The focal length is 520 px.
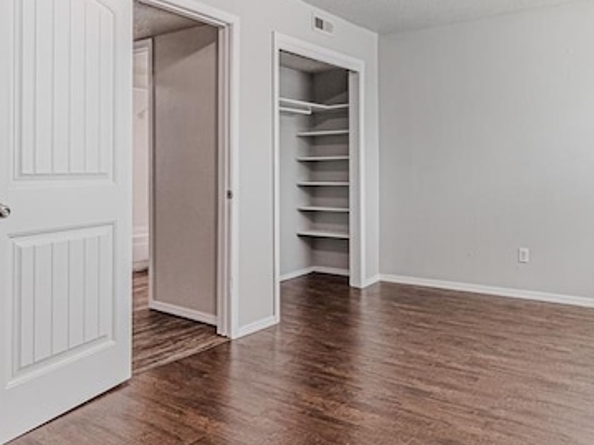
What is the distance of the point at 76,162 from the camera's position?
2523 millimetres

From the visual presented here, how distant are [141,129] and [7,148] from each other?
475cm

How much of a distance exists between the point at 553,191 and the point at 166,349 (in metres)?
3.25

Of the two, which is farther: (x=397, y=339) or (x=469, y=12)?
(x=469, y=12)

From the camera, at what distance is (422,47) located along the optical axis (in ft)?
15.8

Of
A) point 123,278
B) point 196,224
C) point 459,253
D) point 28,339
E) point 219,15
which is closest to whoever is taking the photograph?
point 28,339

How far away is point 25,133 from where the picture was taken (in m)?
2.30

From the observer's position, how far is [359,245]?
507cm

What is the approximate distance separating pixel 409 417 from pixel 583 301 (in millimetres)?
2532

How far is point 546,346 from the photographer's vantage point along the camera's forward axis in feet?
10.5

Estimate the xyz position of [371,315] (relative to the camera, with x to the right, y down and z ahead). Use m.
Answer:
(0.60, 0.72, 4.08)

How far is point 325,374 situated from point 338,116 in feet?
11.7

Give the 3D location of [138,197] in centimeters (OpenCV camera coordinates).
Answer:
(-198, -33, 678)

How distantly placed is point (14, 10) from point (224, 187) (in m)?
1.65

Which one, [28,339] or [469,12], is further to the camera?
[469,12]

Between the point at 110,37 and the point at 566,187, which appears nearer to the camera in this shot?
the point at 110,37

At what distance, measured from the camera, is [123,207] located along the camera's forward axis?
9.12 ft

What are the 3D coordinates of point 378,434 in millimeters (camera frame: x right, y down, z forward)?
(351, 889, 2230)

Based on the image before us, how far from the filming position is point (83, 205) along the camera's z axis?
256 centimetres

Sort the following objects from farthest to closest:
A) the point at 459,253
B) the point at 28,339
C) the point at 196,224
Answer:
1. the point at 459,253
2. the point at 196,224
3. the point at 28,339

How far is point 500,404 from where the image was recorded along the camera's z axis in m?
2.44

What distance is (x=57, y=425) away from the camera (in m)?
2.44

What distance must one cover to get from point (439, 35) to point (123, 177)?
3335 millimetres
